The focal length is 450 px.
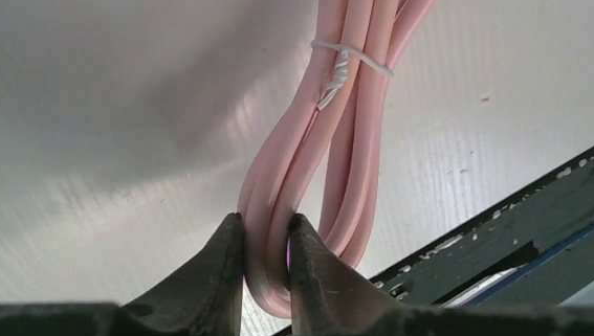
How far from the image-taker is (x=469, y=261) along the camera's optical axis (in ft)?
0.880

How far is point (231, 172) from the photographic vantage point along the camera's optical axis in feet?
0.572

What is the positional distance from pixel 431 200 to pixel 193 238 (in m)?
0.123

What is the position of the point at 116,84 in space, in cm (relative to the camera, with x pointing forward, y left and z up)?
(14.2, 5.8, 2.7)

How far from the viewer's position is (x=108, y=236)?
163mm

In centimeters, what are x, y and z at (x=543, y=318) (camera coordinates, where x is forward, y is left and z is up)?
(3.4, -1.8, -1.1)

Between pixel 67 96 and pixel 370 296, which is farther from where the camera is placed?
pixel 67 96

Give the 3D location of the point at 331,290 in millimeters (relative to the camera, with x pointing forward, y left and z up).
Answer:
(83, -6, -22)

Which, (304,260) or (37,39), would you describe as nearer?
(304,260)

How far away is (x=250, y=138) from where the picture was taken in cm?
17.2

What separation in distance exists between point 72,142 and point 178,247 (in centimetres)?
5.9

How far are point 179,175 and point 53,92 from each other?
0.168ft

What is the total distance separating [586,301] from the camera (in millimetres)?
357

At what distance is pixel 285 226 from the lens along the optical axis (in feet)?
0.433

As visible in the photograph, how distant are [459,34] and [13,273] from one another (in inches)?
7.84

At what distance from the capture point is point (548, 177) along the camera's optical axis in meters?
0.270

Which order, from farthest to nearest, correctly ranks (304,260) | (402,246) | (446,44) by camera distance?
(402,246)
(446,44)
(304,260)

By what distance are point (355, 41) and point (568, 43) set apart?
0.158 metres

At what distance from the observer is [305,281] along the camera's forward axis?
3.60 inches

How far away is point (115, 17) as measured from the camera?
13.4 centimetres

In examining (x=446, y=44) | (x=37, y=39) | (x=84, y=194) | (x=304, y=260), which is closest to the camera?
(x=304, y=260)

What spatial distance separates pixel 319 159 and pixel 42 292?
0.114 m

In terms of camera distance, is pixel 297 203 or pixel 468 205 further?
pixel 468 205
